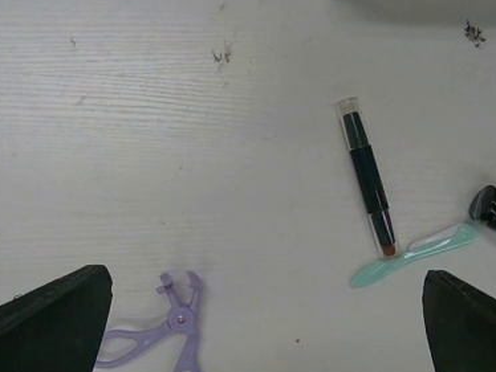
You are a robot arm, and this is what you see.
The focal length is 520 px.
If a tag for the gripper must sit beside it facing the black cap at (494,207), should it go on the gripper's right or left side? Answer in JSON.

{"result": "right"}

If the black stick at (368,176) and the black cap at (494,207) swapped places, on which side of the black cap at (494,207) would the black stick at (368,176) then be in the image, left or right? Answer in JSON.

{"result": "right"}

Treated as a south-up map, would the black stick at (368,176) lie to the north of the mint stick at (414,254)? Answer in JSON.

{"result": "no"}

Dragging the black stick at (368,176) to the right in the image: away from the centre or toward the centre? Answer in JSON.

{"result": "away from the centre"}

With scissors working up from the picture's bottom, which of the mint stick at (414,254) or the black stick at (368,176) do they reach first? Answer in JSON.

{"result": "the mint stick"}

